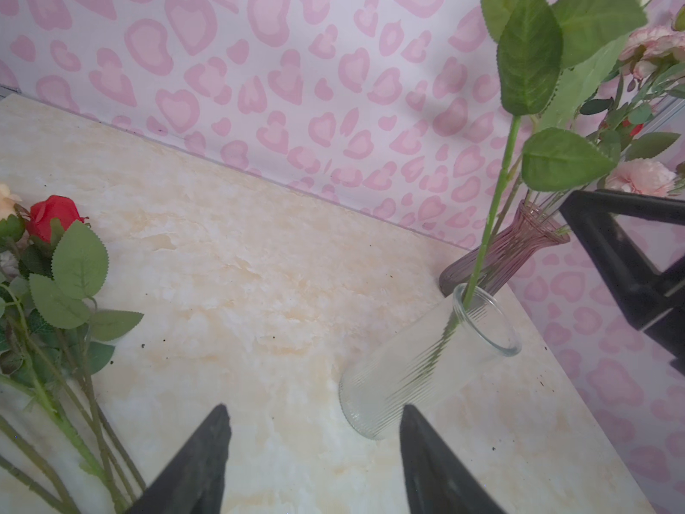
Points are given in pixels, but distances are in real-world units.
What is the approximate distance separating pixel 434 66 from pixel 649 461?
798 millimetres

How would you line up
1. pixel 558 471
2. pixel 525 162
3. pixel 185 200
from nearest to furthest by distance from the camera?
pixel 525 162 < pixel 185 200 < pixel 558 471

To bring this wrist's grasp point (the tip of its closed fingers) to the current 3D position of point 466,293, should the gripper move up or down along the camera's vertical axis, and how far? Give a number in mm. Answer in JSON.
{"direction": "up", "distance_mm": 21}

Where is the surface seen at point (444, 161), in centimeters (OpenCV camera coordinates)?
(22.6, -20.4, 68.4)

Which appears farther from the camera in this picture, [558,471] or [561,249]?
[561,249]

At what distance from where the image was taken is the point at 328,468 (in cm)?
30.8

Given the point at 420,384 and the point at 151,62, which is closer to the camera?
the point at 420,384

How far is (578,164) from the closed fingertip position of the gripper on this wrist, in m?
0.18

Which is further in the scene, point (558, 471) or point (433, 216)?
point (433, 216)

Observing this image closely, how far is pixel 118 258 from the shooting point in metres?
0.33

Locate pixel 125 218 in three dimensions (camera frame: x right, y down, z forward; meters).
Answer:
(-0.298, -0.049, 0.364)

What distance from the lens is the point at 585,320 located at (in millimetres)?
734

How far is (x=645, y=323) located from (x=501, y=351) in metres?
0.09

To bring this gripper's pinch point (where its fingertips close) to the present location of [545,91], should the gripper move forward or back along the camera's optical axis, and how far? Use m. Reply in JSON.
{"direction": "forward", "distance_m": 0.069}

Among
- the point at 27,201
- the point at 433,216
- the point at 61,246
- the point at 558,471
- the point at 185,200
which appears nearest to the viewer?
the point at 61,246

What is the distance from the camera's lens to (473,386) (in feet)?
1.66

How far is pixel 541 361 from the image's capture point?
671 mm

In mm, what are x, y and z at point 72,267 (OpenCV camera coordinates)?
(-254, 9, 245)

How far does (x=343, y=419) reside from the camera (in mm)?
352

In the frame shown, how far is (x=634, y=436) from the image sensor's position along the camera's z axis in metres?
0.63

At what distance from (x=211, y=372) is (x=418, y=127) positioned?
1.863ft

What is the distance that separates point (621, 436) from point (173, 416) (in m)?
0.84

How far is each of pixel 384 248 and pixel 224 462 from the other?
1.892 ft

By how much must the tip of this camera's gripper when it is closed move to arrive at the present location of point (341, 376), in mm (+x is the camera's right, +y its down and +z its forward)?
(8, 97, 291)

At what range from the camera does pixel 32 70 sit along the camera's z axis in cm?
40.9

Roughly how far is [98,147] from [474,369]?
0.58m

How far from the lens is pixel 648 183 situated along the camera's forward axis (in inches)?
17.91
